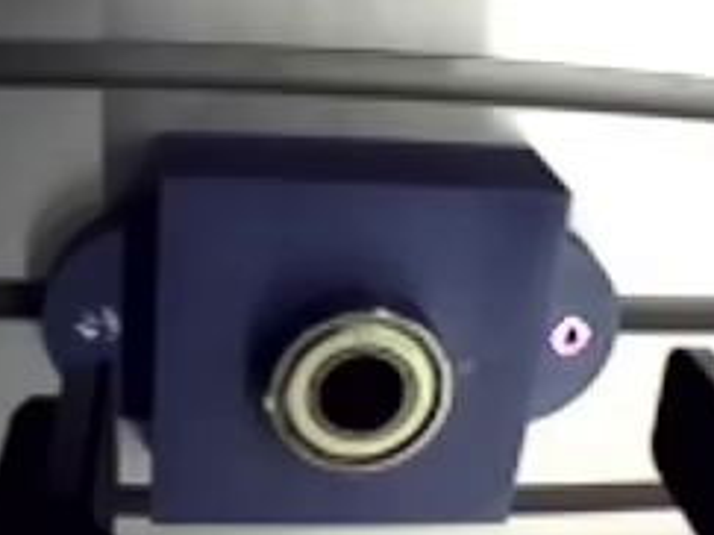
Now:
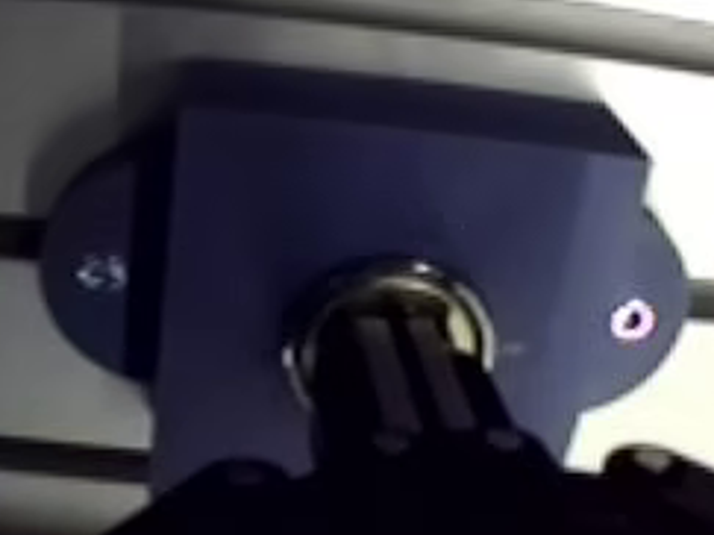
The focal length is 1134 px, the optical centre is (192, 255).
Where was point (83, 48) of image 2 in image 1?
[69, 128]
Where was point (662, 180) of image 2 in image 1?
[583, 211]
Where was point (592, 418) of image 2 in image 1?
[537, 427]
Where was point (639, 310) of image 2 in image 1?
[575, 327]
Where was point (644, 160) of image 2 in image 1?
[566, 194]
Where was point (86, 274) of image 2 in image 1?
[84, 328]
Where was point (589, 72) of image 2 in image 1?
[517, 120]
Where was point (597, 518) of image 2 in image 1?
on the gripper
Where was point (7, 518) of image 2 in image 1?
out of view
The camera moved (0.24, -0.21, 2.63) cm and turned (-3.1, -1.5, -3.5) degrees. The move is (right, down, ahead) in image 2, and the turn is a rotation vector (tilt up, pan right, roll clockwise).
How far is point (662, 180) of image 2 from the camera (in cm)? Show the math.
In image 1: (583, 211)
Lens distortion: too large to triangulate
Depth by eye ≈ 19.3 cm
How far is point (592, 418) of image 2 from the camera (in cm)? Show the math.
In image 1: (537, 427)
Lens distortion: too large to triangulate
Depth by eye ≈ 21.5 cm
